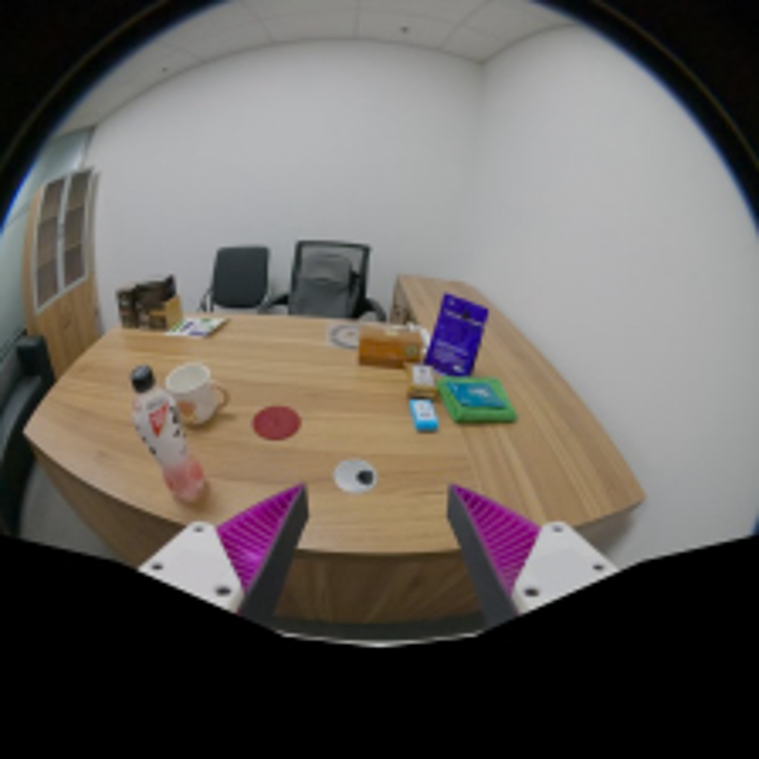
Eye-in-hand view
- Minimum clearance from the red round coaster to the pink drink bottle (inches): 5.7
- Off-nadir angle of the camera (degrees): 57
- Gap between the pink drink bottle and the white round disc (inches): 7.7
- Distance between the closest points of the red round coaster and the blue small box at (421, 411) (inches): 8.3
